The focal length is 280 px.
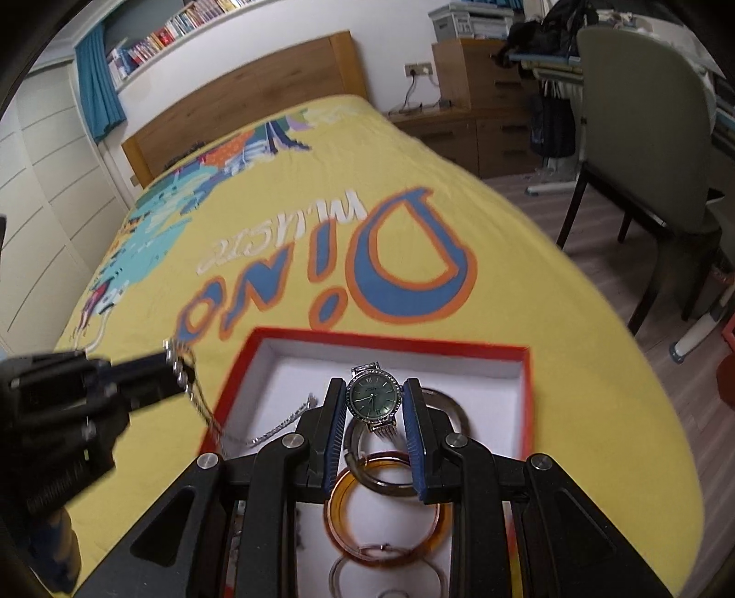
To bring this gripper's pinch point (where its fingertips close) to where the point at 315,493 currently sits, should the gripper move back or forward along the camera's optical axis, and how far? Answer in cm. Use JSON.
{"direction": "back", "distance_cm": 6.4}

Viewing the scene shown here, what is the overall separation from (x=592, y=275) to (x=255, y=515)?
3.766 feet

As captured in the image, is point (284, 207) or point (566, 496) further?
point (284, 207)

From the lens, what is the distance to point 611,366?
165 mm

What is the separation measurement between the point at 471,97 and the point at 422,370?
1.49 metres

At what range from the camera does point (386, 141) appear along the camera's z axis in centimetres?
63.9

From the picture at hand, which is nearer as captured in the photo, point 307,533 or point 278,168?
point 307,533

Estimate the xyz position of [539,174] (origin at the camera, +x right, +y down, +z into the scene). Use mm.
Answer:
(982, -833, 1325)

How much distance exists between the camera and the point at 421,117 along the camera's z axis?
3.768ft

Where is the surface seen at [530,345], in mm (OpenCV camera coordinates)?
(120, 24, 194)

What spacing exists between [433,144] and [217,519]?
1.54 m

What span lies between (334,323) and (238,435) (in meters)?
0.12

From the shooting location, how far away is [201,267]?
38.6 cm

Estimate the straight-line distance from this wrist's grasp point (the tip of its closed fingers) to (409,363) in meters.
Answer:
0.06

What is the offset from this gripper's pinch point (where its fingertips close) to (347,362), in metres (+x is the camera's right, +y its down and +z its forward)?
(-0.022, -0.001, 0.080)

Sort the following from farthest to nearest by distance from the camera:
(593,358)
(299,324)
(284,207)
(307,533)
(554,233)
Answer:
(554,233)
(284,207)
(299,324)
(593,358)
(307,533)

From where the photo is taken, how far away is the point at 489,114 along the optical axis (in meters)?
1.12

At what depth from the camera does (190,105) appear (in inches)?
41.24

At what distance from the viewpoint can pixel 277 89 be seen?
1.14 meters

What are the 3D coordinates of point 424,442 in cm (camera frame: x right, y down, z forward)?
(1.5, 3.8, 7.7)

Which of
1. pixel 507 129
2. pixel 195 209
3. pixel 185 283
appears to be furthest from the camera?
pixel 507 129

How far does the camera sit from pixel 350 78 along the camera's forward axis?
3.832 feet

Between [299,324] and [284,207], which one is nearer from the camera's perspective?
[299,324]

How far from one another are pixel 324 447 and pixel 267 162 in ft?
2.99

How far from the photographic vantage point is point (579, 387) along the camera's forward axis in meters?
0.16

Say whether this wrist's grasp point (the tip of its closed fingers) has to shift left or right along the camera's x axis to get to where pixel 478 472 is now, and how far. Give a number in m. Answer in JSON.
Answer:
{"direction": "right", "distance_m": 0.027}

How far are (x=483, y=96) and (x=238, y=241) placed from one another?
1.41 metres
